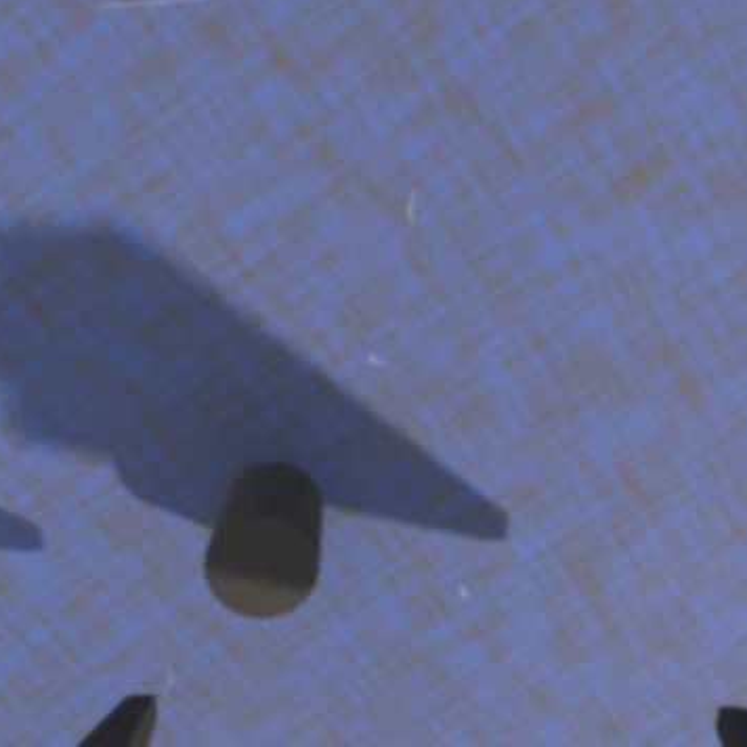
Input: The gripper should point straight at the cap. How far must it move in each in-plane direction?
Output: Shift it 2.8 centimeters left and 2.5 centimeters up.
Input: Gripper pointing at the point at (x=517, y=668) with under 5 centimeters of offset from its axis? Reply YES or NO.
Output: YES.
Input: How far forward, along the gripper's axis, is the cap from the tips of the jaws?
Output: Something like 1.0 centimeters.
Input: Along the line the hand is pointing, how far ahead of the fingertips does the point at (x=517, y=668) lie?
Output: About 3.5 centimeters.
